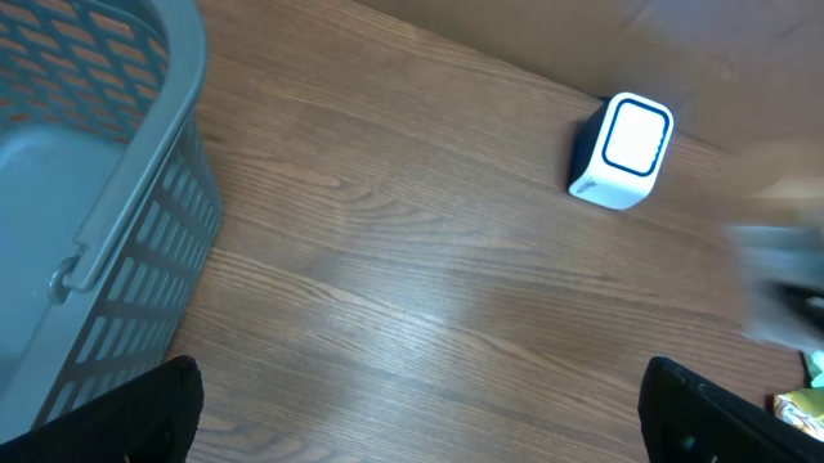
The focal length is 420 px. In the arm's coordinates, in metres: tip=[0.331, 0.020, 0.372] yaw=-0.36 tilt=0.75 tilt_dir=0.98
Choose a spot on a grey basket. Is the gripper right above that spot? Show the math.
Grey basket: pixel (110, 198)
Where the gripper would land: (336, 353)
Offset right in the image ≈ -0.121 m
Offset up in the image ≈ 0.073 m
Image right, in the arm's axes = (cos(yaw), sin(yaw)) = (cos(-0.36), sin(-0.36)) = (0.936, -0.352)
Image up, in the arm's axes = (-sin(yaw), cos(yaw)) = (0.352, 0.936)
Move = offset right · image right + offset up · image up = -0.121 · (0.936, -0.352) + 0.073 · (0.352, 0.936) = (-0.088, 0.111) m
Target = tip + move = (0.331, 0.020) + (-0.088, 0.111) = (0.243, 0.131) m
Length of the move = √((-0.088)² + 0.111²) = 0.142 m
Lined up (within 0.02 m)? 0.142 ≥ 0.02, so no
